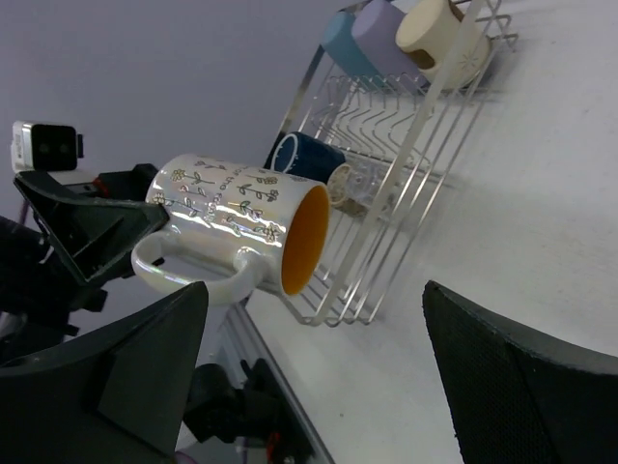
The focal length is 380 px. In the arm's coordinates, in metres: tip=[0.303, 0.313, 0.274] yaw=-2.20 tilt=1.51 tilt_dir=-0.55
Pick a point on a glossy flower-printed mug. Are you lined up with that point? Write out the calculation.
Glossy flower-printed mug: at (252, 221)
Spot straight below the gripper: (591, 381)
Offset right in the picture ≈ -0.071 m
Offset up in the picture ≈ 0.074 m
Picture right, in the arm's axes = (cos(yaw), sin(yaw)) = (cos(-2.20), sin(-2.20)) = (-0.589, -0.808)
Picture up, in the arm's axes = (-sin(yaw), cos(yaw)) = (0.808, -0.589)
Move = offset right * picture right + offset up * picture up = -0.071 * (-0.589, -0.808) + 0.074 * (0.808, -0.589) = (0.102, 0.014) m
New position = tip + move = (0.303, 0.313) + (0.102, 0.014) = (0.405, 0.327) m
Length of the move = sqrt(0.102^2 + 0.014^2) = 0.103 m
Lined up (within 0.02 m)? 0.103 >= 0.02, so no
